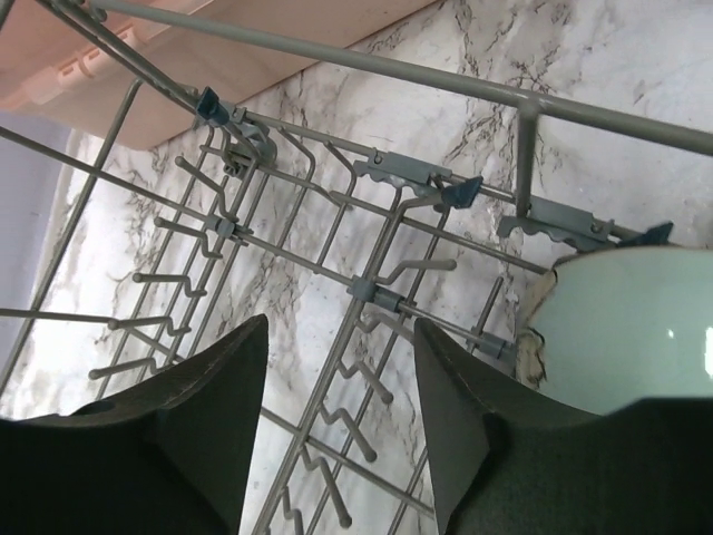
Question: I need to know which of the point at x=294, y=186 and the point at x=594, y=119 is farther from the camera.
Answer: The point at x=294, y=186.

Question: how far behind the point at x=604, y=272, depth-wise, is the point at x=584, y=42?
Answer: 0.130 m.

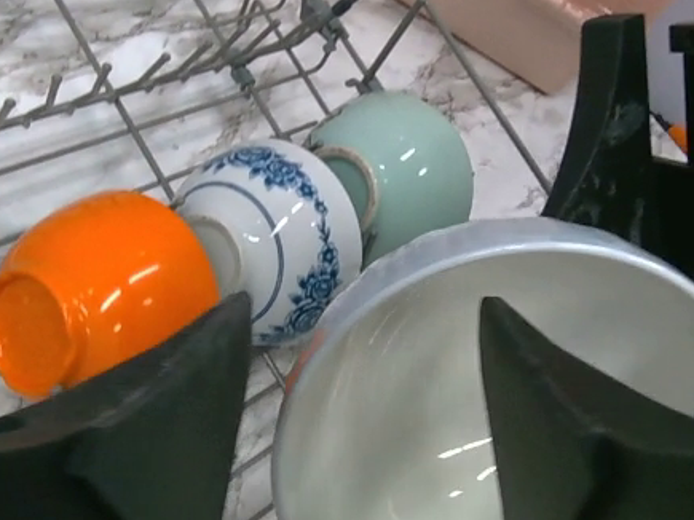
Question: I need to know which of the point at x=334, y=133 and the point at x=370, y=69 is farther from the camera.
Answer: The point at x=370, y=69.

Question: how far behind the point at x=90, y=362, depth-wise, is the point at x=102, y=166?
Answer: 0.153 m.

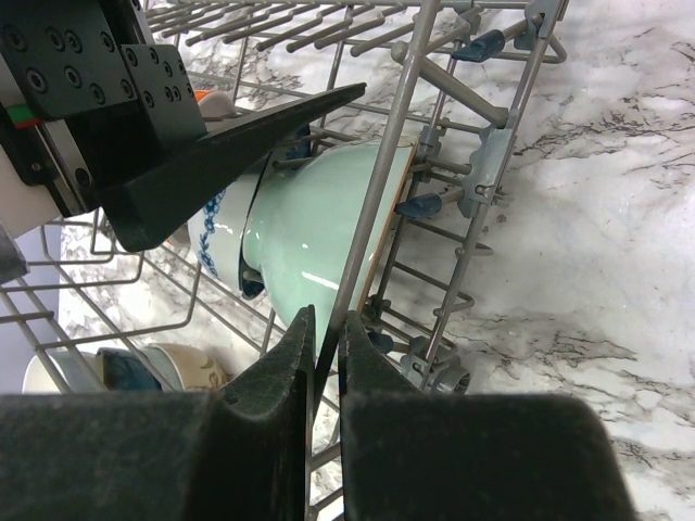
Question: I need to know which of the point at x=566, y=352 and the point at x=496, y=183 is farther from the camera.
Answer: The point at x=566, y=352.

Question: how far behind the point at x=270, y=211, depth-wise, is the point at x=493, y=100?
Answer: 0.065 m.

